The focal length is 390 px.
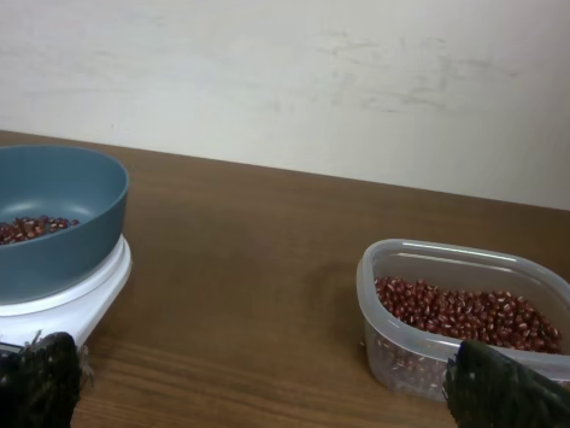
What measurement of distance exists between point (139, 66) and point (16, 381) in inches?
23.52

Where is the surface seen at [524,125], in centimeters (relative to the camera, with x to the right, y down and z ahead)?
(33.7, -12.4, 56.0)

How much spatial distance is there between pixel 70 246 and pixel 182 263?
14.7cm

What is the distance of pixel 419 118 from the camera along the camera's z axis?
572 mm

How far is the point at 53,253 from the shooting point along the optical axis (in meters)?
0.250

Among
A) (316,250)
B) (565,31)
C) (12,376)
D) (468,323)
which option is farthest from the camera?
(565,31)

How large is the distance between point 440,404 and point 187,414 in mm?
181

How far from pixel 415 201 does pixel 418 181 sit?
0.053m

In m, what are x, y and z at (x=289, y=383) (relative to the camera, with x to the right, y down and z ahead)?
(0.003, 0.125, 0.289)

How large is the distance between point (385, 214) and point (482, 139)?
18.9 centimetres

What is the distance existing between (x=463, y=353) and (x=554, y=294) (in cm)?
26.4

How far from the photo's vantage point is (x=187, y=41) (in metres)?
0.558

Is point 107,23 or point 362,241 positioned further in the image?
point 107,23

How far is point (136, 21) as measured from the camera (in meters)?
0.552

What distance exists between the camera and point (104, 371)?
278 mm

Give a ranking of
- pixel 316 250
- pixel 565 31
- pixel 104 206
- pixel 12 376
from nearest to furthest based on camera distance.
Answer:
pixel 12 376, pixel 104 206, pixel 316 250, pixel 565 31

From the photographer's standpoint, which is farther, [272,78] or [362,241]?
[272,78]

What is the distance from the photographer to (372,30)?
525 millimetres

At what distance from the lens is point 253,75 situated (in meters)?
0.569

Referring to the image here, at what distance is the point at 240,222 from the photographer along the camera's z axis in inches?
18.87

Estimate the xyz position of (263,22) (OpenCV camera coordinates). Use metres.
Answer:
(-0.030, -0.264, 0.535)

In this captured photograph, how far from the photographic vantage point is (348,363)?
1.019 ft
